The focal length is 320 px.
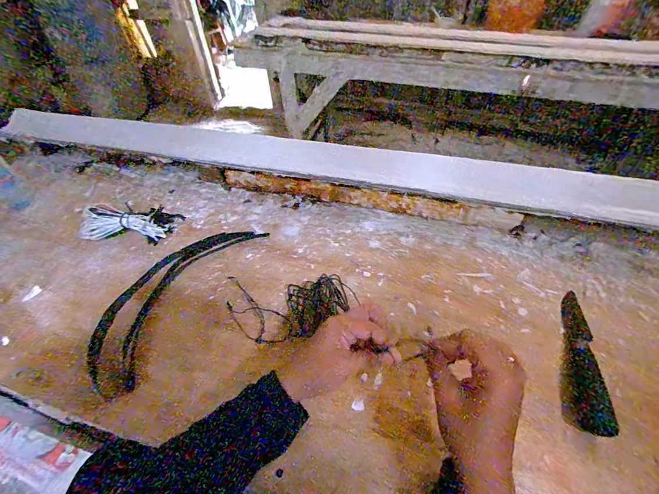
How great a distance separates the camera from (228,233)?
0.569 metres

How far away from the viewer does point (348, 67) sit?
1.469 meters

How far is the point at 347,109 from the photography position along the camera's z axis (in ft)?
5.158

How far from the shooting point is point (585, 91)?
45.99 inches

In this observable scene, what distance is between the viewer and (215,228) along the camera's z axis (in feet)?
1.918

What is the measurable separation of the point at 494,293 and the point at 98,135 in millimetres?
869

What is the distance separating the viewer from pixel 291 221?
1.993 feet

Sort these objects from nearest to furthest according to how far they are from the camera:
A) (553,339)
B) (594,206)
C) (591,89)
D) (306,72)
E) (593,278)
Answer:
(553,339) → (593,278) → (594,206) → (591,89) → (306,72)

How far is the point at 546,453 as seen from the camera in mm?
353

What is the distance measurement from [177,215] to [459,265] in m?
0.504

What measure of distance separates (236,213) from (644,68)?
1.411 metres

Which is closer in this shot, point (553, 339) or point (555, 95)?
point (553, 339)

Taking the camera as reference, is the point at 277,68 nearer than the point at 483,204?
No

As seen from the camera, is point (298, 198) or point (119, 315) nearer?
point (119, 315)

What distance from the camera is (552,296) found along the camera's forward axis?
1.555 ft

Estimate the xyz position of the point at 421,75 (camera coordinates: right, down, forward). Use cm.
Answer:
(42.6, -79.4, 149.5)

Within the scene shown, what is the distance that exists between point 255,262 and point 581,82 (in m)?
1.362

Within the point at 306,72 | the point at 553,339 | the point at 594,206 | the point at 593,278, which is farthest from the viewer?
the point at 306,72

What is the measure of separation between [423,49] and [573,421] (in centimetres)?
153.4

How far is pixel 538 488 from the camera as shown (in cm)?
33.7

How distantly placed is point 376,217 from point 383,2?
192.2 cm

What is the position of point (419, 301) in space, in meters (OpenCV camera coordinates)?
(0.132, 0.080, 0.471)

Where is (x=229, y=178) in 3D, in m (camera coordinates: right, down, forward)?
(-0.201, -0.137, 0.650)
